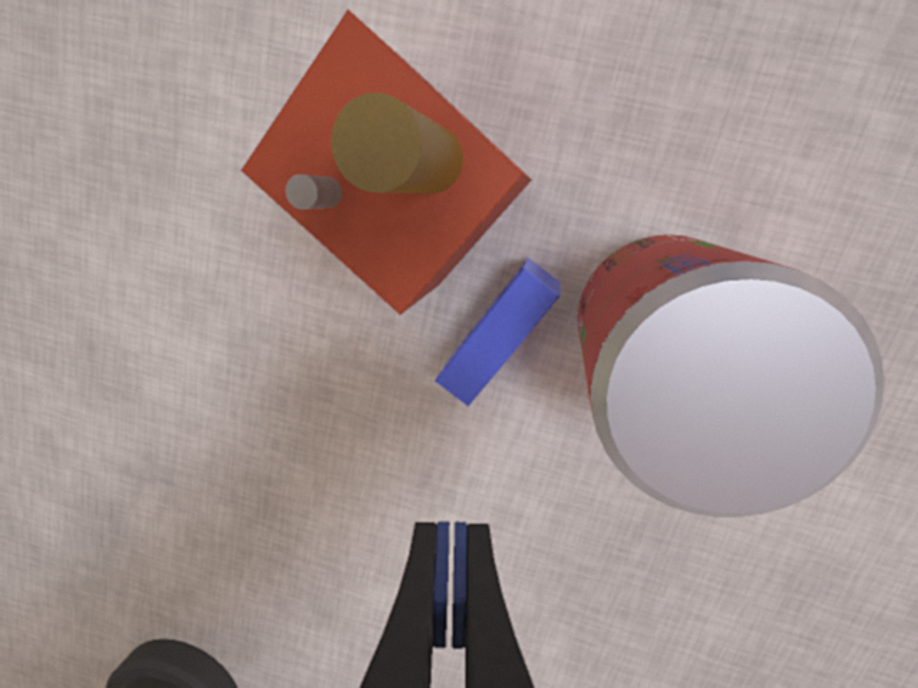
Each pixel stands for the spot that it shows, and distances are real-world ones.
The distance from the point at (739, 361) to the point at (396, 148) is 10 centimetres.
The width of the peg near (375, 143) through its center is 2 centimetres.
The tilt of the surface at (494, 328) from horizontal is 0 degrees.
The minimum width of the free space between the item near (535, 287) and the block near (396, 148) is 2 centimetres.
